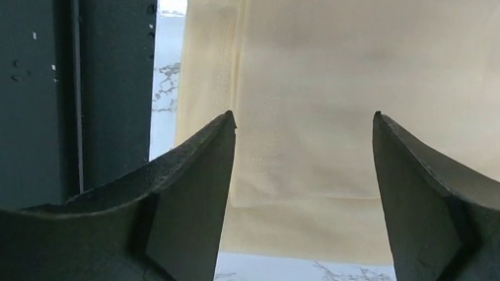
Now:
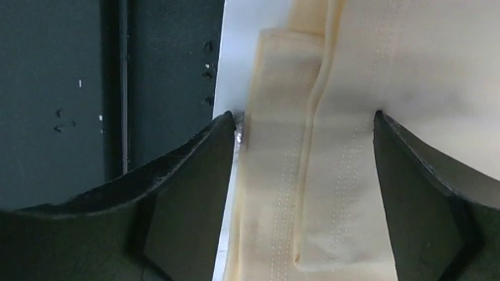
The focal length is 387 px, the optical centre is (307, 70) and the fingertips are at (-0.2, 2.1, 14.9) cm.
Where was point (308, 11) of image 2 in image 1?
out of view
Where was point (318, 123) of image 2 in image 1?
[244, 72]
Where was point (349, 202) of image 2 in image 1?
[274, 143]
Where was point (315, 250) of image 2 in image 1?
[247, 188]
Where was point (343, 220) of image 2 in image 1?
[270, 159]
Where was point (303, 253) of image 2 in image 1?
[236, 191]
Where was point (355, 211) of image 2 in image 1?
[280, 151]
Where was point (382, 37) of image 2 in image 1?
out of view
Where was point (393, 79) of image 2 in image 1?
[299, 27]
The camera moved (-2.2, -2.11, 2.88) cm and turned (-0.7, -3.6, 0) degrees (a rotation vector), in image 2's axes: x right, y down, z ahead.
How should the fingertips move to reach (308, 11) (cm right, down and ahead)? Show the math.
Same point in image 1: out of view, so can't triangulate
Estimated depth ≈ 13.5 cm
Right of the camera = (x − centre x) × depth ÷ focal length = (308 − 307) × 13.5 ÷ 387 = 0.0 cm
Down from the camera = (y − centre y) × depth ÷ focal length = (11 − 70) × 13.5 ÷ 387 = -2.1 cm
From the fingertips = (right, down, depth) − fingertips = (0.0, -2.1, 13.5) − (-0.2, 2.1, 14.9) = (0.2, -4.2, -1.4) cm
Would the fingertips close on that exact spot? no
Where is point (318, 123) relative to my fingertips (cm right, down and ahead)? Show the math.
Same point in image 1: (244, 72)
Lens distortion: small
Corrected for the turn = (244, 72) rotated by (0.7, 3.6, 0) degrees = (269, 67)
Parallax in y = 67 − 123 = -56 px
Pixels from centre = 67 − 70 = -3 px
Depth = (focal length × move down − pixels from centre × move ahead) ÷ parallax = (387 × (-2.11) − (-3) × 2.88) ÷ (-56) = (-816.57 − (-8.64)) ÷ (-56) = -807.93 ÷ (-56) = 14.4 cm
Right of the camera = (x − centre x) × depth ÷ focal length = (318 − 307) × 14.4 ÷ 387 = 0.4 cm
Down from the camera = (y − centre y) × depth ÷ focal length = (123 − 70) × 14.4 ÷ 387 = 2.0 cm
From the fingertips = (right, down, depth) − fingertips = (0.4, 2.0, 14.4) − (-0.2, 2.1, 14.9) = (0.6, -0.1, -0.5) cm
Would the fingertips close on that exact spot? yes
